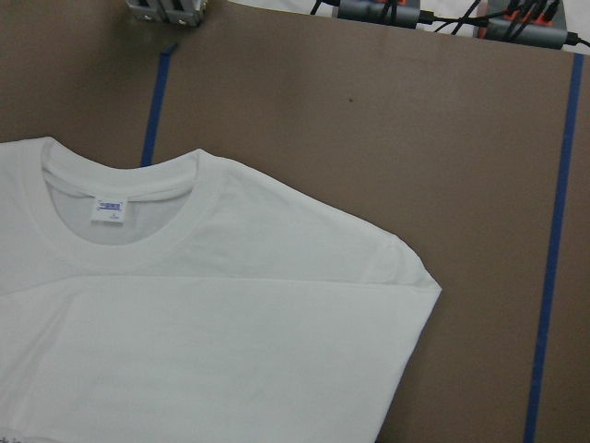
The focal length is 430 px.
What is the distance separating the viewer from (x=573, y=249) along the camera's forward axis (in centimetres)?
40.7

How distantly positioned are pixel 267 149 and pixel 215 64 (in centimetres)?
9.9

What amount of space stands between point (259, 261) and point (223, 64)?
19.6 cm

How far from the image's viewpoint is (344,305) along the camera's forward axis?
0.402 m

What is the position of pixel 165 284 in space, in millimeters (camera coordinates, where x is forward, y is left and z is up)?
(402, 123, -61)

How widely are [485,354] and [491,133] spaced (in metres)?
0.212

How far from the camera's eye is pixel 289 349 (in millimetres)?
399

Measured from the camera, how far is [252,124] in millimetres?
413

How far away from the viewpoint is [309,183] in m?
0.410

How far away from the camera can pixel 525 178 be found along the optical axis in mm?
412

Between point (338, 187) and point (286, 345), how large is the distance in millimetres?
157

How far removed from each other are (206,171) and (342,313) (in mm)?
187

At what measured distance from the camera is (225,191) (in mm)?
409

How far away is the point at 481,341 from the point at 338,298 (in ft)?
0.460

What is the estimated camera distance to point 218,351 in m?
0.398

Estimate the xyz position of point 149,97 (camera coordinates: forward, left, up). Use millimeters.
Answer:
(414, 142, 119)

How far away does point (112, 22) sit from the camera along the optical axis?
0.418 meters

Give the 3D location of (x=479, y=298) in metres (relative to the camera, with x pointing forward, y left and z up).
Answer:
(0.404, -0.174, -0.074)
